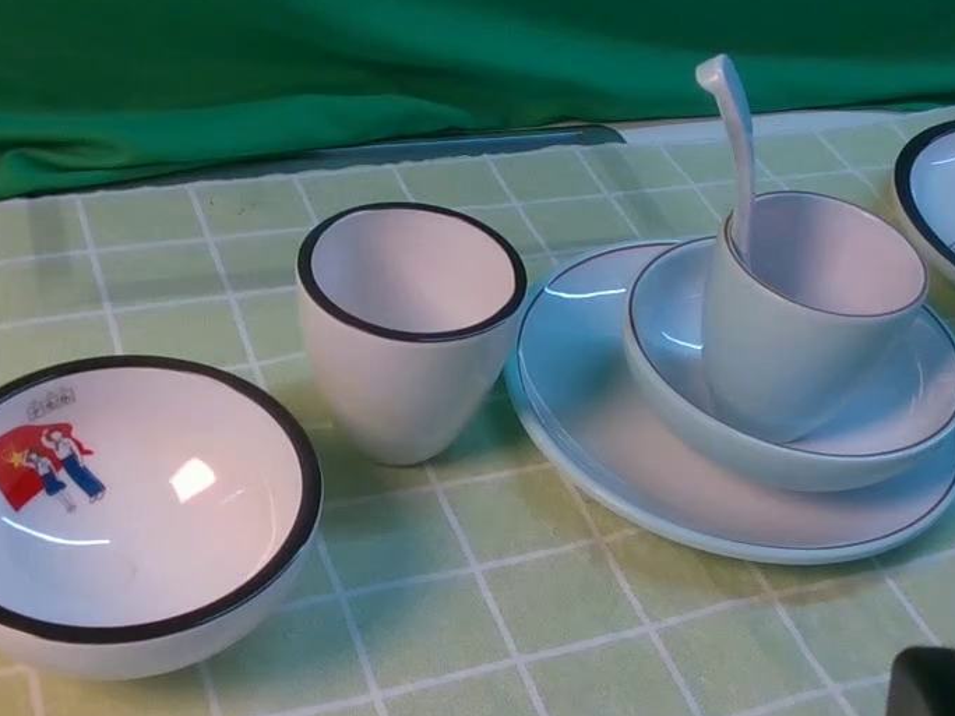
| width across the cup at pixel <413, 281> (millimetres) | 68 |
| depth of the cup at pixel <413, 281> (millimetres) | 448 |
